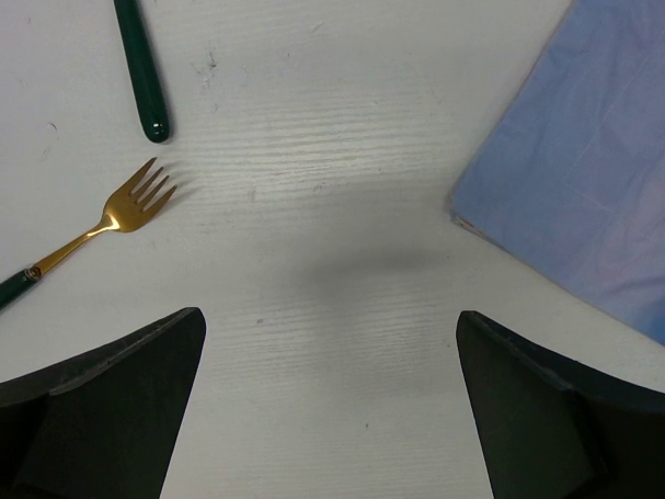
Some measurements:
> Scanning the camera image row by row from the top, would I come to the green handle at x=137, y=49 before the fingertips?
Yes.
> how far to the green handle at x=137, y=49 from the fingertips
18.0 cm.
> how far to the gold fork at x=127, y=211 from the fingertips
15.6 cm.
